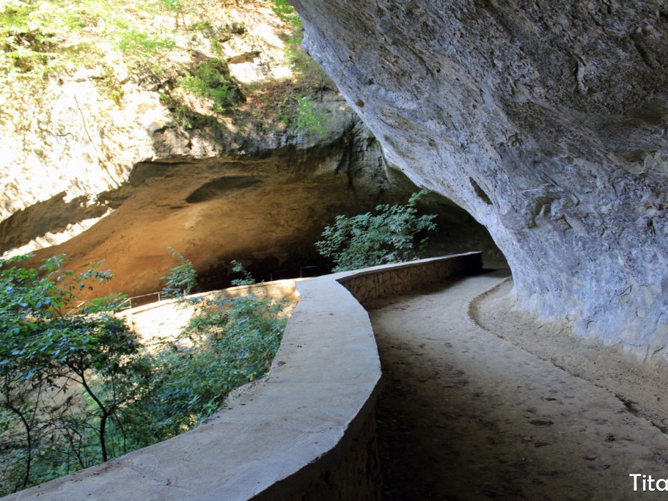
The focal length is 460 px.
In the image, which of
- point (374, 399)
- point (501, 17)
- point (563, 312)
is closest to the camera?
point (374, 399)

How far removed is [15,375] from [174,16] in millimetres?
10419

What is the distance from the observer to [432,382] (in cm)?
367

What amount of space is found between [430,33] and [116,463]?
3.61 meters

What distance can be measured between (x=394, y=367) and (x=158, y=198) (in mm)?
9651

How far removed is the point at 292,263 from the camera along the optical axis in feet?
55.2

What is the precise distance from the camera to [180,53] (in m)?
11.4

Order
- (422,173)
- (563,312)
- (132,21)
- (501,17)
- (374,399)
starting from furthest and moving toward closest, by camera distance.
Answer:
(132,21) > (422,173) > (563,312) > (501,17) > (374,399)

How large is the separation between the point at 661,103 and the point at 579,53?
626mm

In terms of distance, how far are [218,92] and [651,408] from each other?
11056 mm

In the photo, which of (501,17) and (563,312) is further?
(563,312)

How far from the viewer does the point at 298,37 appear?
12.0 m

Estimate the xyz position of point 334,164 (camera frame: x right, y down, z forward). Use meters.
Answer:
(0.03, -2.41, 12.87)

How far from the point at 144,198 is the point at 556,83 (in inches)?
416

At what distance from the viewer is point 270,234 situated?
15.4 meters

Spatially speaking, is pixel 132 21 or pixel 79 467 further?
pixel 132 21

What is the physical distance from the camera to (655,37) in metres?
2.48

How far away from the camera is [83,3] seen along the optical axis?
1021 centimetres

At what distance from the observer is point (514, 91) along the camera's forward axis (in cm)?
360

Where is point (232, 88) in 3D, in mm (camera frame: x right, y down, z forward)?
(-2594, -4162, 11843)

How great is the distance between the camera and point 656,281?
3.90m

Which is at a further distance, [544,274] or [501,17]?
[544,274]

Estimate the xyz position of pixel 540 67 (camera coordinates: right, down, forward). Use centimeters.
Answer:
(144, -128, 316)
